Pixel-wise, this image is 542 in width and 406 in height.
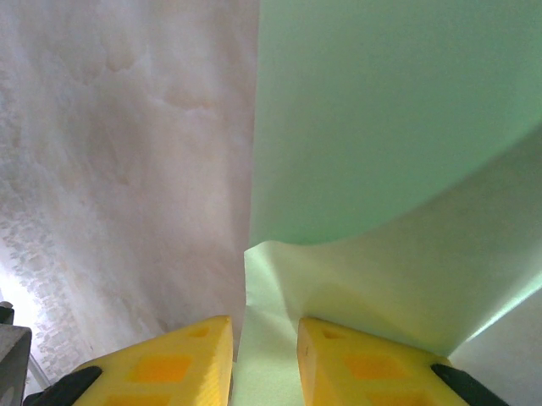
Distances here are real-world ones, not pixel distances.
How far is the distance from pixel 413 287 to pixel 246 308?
5.3 centimetres

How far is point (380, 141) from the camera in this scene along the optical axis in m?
0.064

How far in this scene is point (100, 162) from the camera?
149 millimetres

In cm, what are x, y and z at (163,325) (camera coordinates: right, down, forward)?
(-5.1, 5.6, 15.5)

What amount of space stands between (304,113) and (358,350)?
0.052 m

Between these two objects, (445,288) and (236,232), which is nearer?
(445,288)

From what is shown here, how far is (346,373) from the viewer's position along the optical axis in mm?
62

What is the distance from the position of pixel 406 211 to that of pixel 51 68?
6.77 inches

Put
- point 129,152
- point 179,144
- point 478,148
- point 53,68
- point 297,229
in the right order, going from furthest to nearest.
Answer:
point 53,68 → point 129,152 → point 179,144 → point 297,229 → point 478,148

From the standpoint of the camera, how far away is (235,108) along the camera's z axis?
0.086 m

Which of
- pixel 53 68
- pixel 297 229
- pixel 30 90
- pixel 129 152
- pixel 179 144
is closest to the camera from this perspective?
pixel 297 229

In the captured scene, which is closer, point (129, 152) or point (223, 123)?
point (223, 123)

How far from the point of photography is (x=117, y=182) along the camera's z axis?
144 millimetres

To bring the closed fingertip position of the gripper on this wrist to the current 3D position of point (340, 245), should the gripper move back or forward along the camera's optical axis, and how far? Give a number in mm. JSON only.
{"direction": "back", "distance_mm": 17}

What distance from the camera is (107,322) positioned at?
21.1 centimetres

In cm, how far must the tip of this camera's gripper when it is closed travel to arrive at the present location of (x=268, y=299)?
0.9

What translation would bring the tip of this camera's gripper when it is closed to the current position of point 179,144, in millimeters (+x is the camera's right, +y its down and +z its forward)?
(-30, -55, 13)

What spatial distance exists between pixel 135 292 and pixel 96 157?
67 millimetres

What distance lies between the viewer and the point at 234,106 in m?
0.086

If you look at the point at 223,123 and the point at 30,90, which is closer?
the point at 223,123

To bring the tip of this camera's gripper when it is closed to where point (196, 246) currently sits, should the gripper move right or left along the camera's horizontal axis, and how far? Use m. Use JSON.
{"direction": "left", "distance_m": 0.027}

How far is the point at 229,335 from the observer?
8.6 centimetres

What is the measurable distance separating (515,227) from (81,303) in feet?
0.860

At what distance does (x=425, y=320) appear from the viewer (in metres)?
0.070

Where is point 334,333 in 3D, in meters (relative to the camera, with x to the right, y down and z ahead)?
(0.015, 0.030, 0.078)

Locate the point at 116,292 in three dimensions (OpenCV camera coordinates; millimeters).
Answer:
(-86, 48, 184)

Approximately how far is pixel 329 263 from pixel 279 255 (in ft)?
0.050
